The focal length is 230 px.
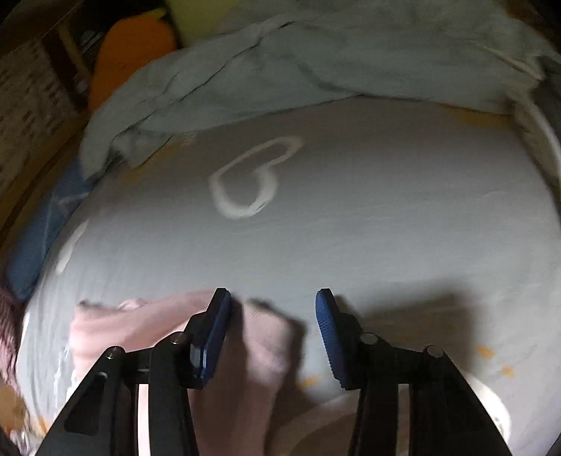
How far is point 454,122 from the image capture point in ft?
0.660

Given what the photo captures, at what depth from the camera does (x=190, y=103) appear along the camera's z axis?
414 millimetres

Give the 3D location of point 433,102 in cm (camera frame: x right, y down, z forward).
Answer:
(21.8, -17.8, 23.6)

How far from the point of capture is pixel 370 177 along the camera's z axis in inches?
7.51

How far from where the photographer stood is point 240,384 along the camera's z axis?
9.2cm

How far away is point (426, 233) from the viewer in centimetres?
14.0

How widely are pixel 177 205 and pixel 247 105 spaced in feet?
0.719

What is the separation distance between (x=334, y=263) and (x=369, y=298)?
35 millimetres

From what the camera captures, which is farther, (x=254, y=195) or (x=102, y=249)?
(x=102, y=249)

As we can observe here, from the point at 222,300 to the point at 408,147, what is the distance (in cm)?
21.8

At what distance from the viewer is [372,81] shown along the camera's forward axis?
0.863 feet

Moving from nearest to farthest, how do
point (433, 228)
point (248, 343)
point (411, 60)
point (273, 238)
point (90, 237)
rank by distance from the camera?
point (248, 343) < point (433, 228) < point (273, 238) < point (411, 60) < point (90, 237)

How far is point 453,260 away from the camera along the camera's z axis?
0.389 feet

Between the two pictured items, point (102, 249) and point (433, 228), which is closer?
point (433, 228)

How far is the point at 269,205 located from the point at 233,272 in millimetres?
73

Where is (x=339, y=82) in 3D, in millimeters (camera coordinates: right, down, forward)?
(90, -219, 288)

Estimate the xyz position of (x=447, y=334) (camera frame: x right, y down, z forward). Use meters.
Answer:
(0.094, 0.058, 0.094)

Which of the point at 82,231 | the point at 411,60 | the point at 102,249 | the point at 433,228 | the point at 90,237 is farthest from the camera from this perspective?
the point at 82,231

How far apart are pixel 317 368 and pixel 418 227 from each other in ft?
0.381

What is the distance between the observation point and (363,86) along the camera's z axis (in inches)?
10.82

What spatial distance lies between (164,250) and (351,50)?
362 mm

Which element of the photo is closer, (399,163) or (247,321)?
(247,321)

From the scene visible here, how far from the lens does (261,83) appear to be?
33.3cm
